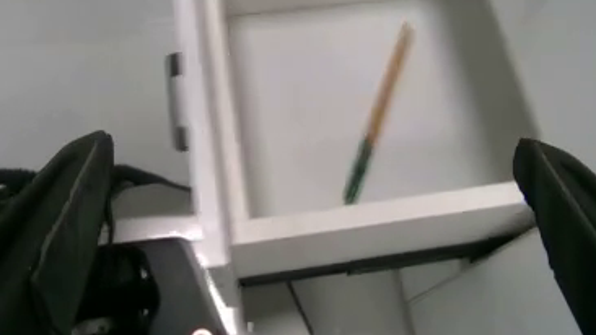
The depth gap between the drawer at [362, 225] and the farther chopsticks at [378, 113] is 0.19 m.
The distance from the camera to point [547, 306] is 0.39 m.
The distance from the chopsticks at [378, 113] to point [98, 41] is 0.69 m.
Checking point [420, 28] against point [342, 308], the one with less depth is point [420, 28].
